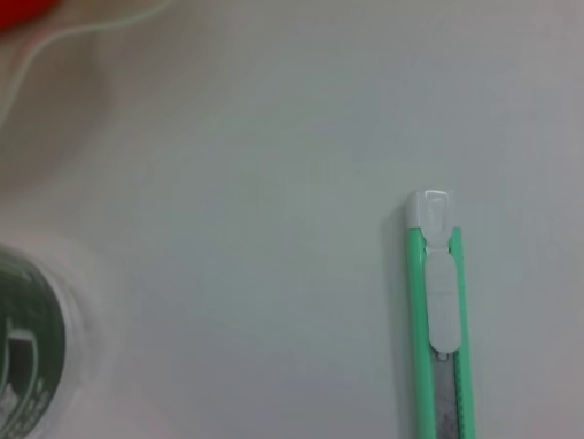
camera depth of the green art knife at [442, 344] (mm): 198
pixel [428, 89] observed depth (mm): 226
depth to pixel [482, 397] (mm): 206
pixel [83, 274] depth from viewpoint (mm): 214
